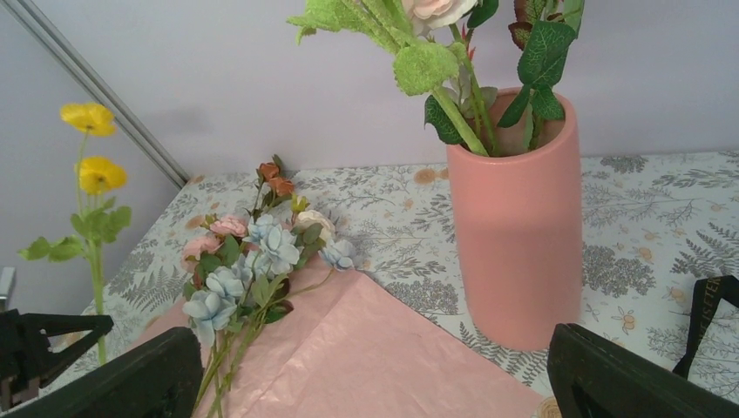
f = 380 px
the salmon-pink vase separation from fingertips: 0.19 meters.
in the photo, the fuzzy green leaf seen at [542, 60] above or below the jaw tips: Above.
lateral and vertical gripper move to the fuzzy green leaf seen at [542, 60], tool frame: Right by 0.10 meters, up by 0.06 meters.
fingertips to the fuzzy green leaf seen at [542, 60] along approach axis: 0.18 meters.
